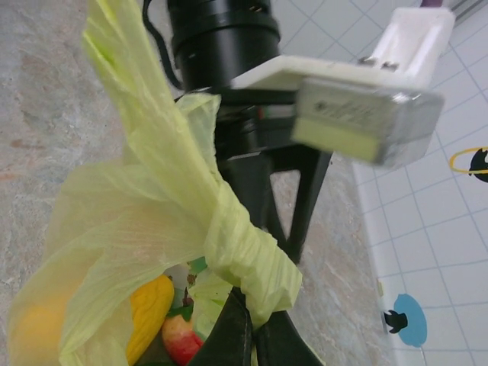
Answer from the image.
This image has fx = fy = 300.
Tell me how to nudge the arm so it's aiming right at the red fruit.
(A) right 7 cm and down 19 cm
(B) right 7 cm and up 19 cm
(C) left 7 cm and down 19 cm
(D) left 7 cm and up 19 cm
C

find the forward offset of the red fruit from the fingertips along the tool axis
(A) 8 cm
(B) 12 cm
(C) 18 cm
B

